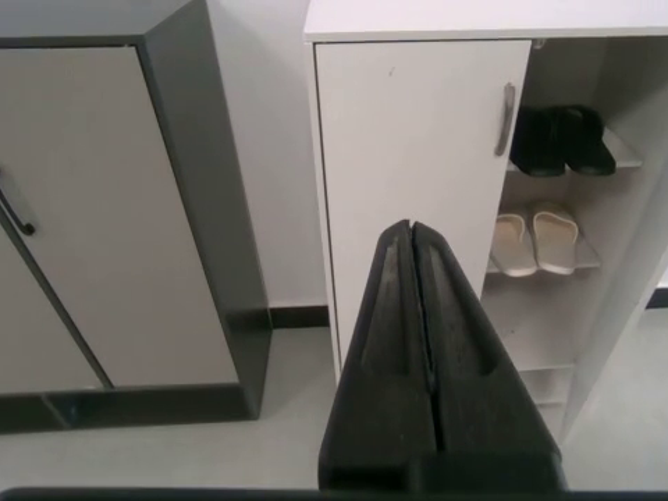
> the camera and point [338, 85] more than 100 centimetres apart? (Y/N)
N
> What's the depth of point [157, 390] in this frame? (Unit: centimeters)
about 93.7 centimetres
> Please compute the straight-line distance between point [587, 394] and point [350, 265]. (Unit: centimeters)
about 55.5 centimetres
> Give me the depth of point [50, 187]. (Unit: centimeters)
about 64.1 centimetres
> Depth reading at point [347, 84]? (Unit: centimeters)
about 53.4 centimetres
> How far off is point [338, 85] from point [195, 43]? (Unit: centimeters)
about 27.6 centimetres
